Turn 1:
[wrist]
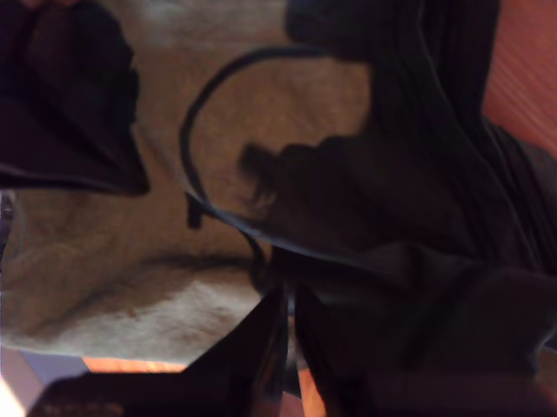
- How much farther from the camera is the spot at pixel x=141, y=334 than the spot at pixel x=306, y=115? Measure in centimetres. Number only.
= 2.7
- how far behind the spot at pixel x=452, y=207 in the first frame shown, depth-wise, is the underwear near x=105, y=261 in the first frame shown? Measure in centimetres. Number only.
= 6.0
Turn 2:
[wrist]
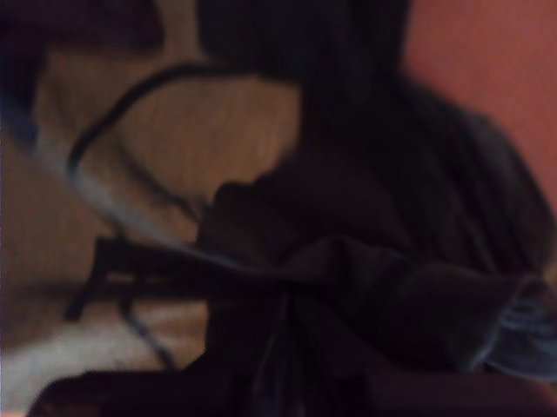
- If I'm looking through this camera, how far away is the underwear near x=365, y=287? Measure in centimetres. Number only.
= 12.8
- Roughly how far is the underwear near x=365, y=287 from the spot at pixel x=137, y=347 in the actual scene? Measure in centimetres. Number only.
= 9.9
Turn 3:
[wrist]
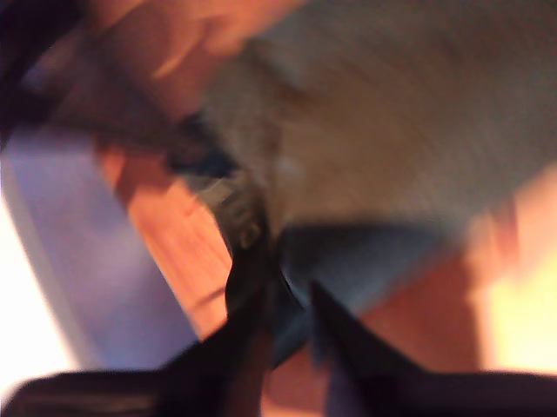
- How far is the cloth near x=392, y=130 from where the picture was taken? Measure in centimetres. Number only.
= 21.7
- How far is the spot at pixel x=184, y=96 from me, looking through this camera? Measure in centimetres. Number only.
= 28.0
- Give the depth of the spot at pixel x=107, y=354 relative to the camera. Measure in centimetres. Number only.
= 24.8
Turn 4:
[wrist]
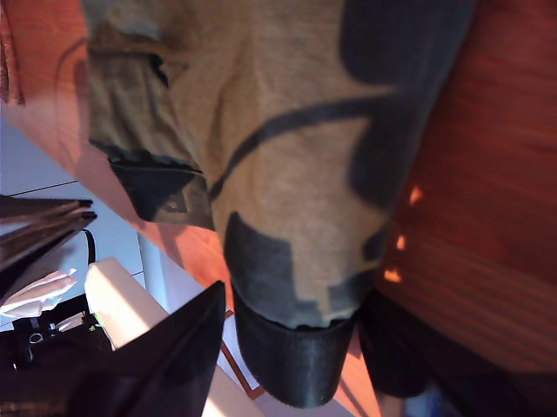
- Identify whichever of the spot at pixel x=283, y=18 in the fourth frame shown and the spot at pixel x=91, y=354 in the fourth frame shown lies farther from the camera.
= spot at pixel x=91, y=354 in the fourth frame shown
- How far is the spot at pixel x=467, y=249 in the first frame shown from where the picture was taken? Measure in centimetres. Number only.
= 14.9
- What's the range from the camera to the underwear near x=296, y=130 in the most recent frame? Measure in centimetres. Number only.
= 9.1
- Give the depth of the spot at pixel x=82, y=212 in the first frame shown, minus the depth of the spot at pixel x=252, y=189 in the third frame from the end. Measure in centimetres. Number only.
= 7.2
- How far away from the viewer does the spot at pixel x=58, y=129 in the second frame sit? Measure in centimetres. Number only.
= 14.8
